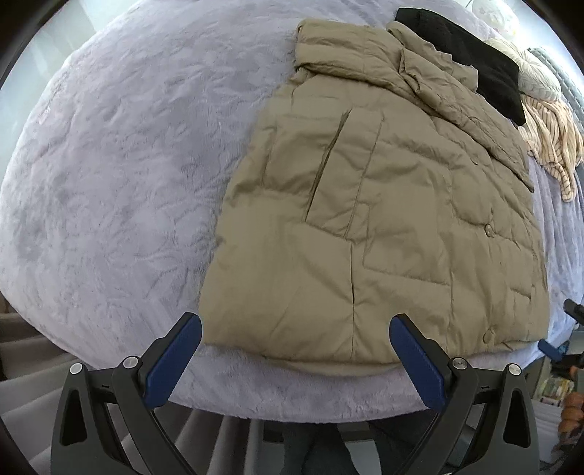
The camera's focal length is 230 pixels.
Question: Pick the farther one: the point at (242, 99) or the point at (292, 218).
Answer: point at (242, 99)

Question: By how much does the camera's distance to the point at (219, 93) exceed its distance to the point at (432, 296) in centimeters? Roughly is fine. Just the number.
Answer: 5

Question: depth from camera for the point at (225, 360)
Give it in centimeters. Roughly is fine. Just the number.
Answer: 16

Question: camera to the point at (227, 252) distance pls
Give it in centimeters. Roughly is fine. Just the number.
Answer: 15

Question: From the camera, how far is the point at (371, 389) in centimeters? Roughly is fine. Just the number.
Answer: 17

